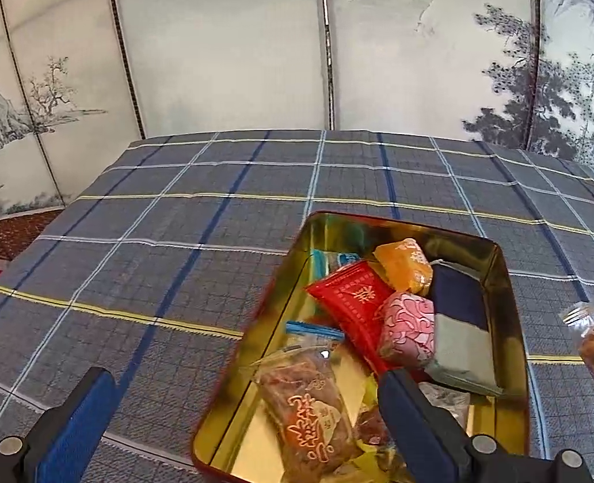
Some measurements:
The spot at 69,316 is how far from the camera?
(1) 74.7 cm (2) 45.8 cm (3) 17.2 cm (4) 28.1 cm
4
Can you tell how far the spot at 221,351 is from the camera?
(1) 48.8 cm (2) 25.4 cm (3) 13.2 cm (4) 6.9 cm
2
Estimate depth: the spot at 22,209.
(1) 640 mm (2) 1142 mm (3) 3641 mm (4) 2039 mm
2
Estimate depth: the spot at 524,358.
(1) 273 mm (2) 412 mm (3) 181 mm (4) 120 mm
3
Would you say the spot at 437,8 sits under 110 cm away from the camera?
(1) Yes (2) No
1
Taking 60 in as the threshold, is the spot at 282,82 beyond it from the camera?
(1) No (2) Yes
1
